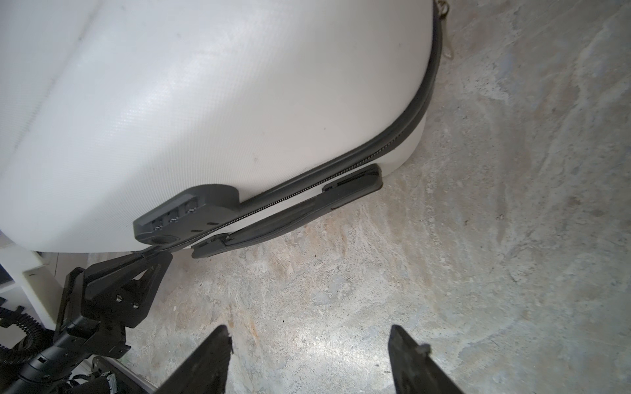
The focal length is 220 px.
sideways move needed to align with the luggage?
Left by 3.7 cm.

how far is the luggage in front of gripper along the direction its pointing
2.5 cm.

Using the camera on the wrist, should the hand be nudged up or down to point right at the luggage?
Up.

